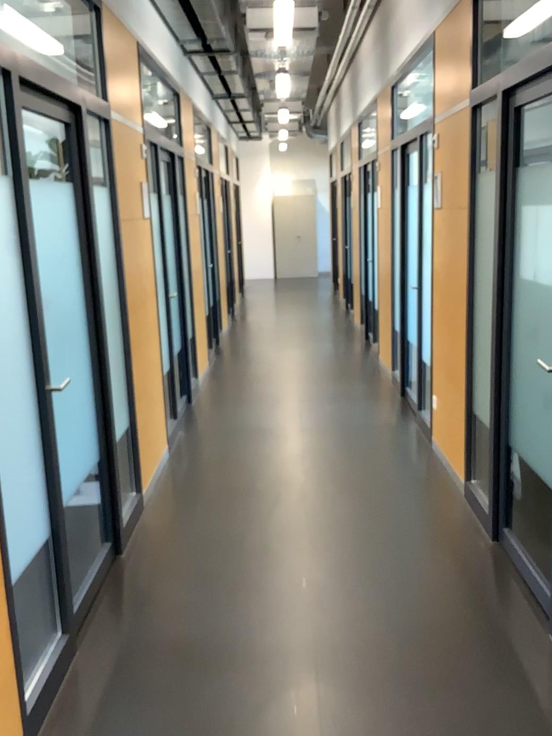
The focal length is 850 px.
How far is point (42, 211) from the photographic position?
385 centimetres

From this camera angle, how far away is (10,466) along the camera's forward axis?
260 centimetres

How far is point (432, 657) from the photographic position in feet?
9.97

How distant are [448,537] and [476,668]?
124 centimetres

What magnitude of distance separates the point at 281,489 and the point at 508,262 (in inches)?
74.4

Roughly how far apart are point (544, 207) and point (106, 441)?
8.03ft

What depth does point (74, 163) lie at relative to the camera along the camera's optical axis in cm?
372

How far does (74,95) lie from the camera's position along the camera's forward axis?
3504 millimetres

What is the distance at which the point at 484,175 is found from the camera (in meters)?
3.97

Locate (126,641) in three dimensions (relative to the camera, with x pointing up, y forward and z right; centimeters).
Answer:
(-105, 324, -57)

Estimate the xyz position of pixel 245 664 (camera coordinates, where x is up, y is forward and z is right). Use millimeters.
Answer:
(-1072, 3044, -109)

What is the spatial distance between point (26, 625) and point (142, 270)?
2499 mm

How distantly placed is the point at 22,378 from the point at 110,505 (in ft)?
5.47

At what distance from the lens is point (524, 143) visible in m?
3.46

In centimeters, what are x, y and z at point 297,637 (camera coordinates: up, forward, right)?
(-103, 323, 8)

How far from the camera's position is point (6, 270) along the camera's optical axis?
9.04ft

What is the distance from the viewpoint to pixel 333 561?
12.8 ft
